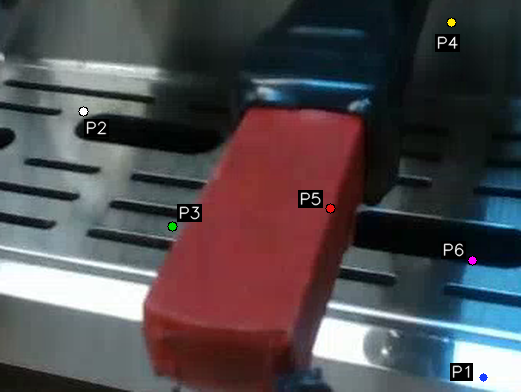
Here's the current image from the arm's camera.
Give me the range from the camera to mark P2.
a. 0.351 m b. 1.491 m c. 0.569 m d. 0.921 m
a
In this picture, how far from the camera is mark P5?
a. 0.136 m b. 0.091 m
a
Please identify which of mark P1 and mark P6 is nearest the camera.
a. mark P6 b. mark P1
b
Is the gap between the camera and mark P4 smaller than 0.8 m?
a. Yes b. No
a
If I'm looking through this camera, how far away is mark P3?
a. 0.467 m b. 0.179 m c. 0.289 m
c
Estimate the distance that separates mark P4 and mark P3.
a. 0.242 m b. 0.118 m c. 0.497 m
b
